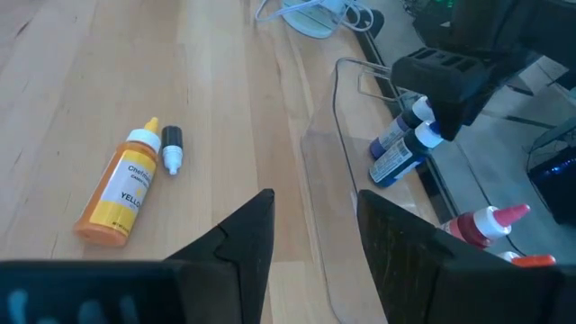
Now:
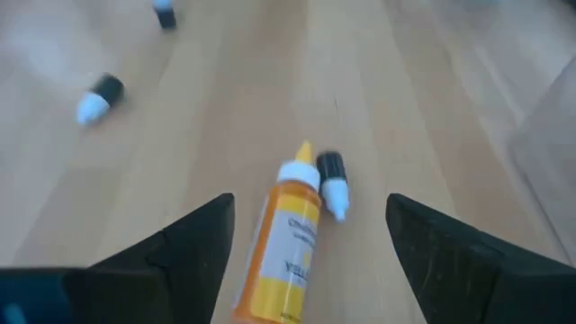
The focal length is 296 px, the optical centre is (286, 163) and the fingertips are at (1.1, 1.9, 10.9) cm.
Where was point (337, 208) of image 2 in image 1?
[171, 165]
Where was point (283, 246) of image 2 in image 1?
[122, 182]
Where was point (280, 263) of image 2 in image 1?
[118, 192]
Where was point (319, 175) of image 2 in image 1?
[160, 142]
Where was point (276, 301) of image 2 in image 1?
[112, 215]
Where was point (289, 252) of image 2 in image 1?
[126, 186]
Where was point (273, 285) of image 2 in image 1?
[110, 206]
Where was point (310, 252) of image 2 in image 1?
[143, 189]
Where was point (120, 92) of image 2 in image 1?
out of view
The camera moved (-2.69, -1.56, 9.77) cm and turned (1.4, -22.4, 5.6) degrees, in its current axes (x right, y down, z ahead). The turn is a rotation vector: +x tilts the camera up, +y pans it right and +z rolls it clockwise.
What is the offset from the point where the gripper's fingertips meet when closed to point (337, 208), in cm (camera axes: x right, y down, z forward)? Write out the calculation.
In image 1: (171, 165)
Lens distortion: small
With the camera's turn undone = (171, 165) rotated by (-1.4, 22.4, -5.6) degrees = (293, 177)
Parallax in x = 293 − 337 = -44 px
Pixels from centre = 293 − 286 = 7 px
Depth = (focal length × move right − pixels from centre × move ahead) / parallax = (296 × (-2.69) − 7 × 9.77) / (-44) = (-796.24 − 68.39) / (-44) = -864.63 / (-44) = 19.7 cm
Right of the camera = (x − centre x) × depth / focal length = (337 − 286) × 19.7 / 296 = 3.4 cm
Down from the camera = (y − centre y) × depth / focal length = (208 − 163) × 19.7 / 296 = 3.0 cm
Offset = (right, down, depth) − fingertips = (3.4, 3.0, 19.7) − (1.1, 1.9, 10.9) = (2.3, 1.1, 8.8) cm
Between the fingers? no
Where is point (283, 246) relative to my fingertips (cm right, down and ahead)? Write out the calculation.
In image 1: (122, 182)
Lens distortion: small
With the camera's turn undone = (122, 182) rotated by (-1.4, 22.4, -5.6) degrees = (254, 195)
Parallax in y = 195 − 246 = -51 px
Pixels from centre = 195 − 163 = 32 px
Depth = (focal length × move down − pixels from centre × move ahead) / parallax = (296 × (-1.56) − 32 × 9.77) / (-51) = (-461.76 − 312.64) / (-51) = -774.4 / (-51) = 15.2 cm
Right of the camera = (x − centre x) × depth / focal length = (283 − 286) × 15.2 / 296 = -0.2 cm
Down from the camera = (y − centre y) × depth / focal length = (246 − 163) × 15.2 / 296 = 4.3 cm
Offset = (right, down, depth) − fingertips = (-0.2, 4.3, 15.2) − (1.1, 1.9, 10.9) = (-1.3, 2.4, 4.3) cm
Between the fingers? no
